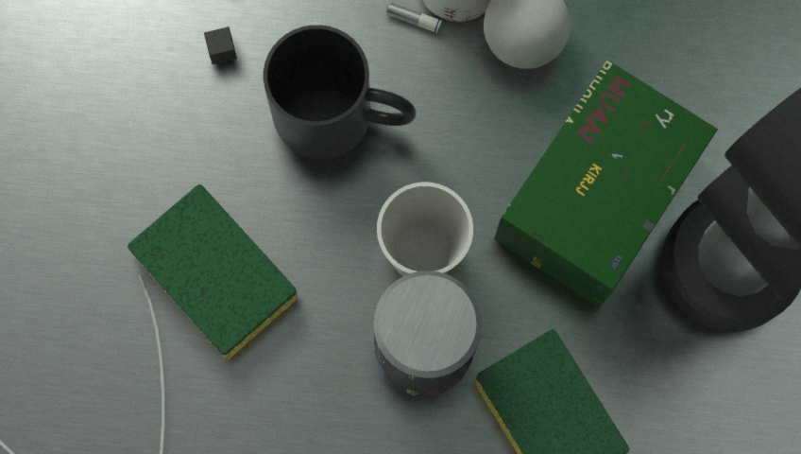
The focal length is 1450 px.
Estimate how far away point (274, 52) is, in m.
1.06
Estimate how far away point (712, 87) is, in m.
1.14
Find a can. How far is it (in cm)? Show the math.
Position in the image: (426, 332)
Endpoints: (374, 333), (480, 333)
Size in the image = 480 - 374 = 106 px
True size ≈ 7.2 cm
Depth = focal length * true size / size in the image = 1450 * 7.2 / 106 = 98.5 cm
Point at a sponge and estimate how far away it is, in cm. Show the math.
Position in the image: (213, 270)
Endpoints: (163, 213), (264, 327)
Size in the image = sqrt((264 - 163)^2 + (327 - 213)^2) = 152 px
True size ≈ 11.5 cm
Depth = focal length * true size / size in the image = 1450 * 11.5 / 152 = 109.7 cm
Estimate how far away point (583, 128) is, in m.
1.06
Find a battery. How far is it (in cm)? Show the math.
Position in the image: (414, 17)
Endpoints: (386, 7), (440, 27)
Size in the image = sqrt((440 - 386)^2 + (27 - 7)^2) = 58 px
True size ≈ 4.6 cm
Depth = focal length * true size / size in the image = 1450 * 4.6 / 58 = 115.0 cm
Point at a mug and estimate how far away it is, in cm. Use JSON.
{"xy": [323, 91], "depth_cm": 113.5}
